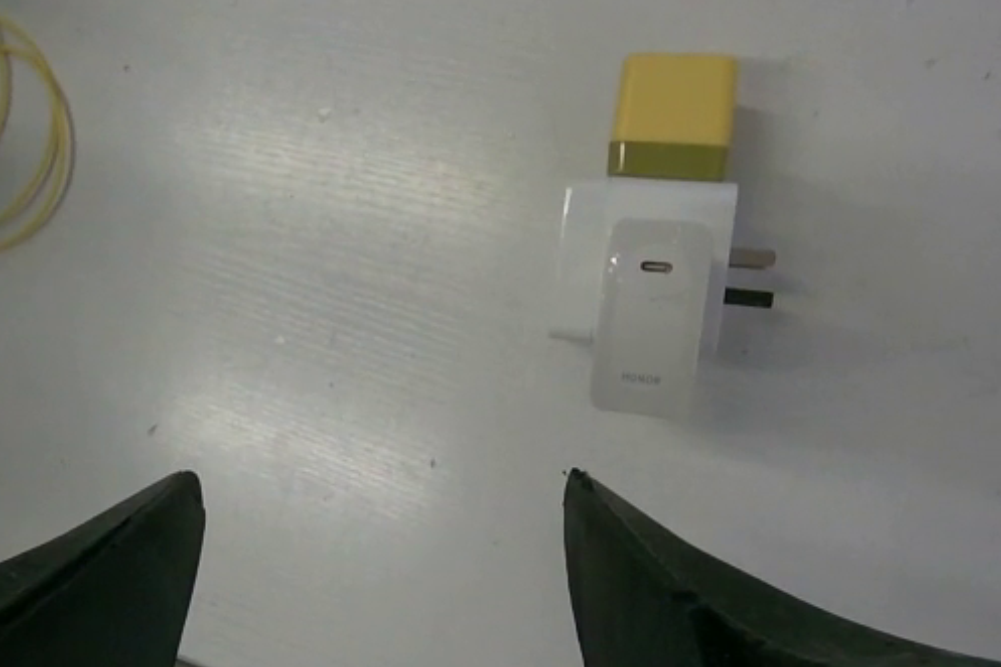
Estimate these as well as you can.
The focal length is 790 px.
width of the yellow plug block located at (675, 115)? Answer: about 3.9 cm
